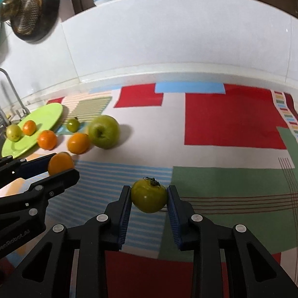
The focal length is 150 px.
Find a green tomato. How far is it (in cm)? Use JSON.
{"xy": [148, 195], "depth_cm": 10.6}
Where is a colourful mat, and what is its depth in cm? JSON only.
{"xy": [232, 123], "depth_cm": 21.7}
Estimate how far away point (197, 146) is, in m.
0.197
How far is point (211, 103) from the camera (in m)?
0.261
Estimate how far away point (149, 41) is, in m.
0.274
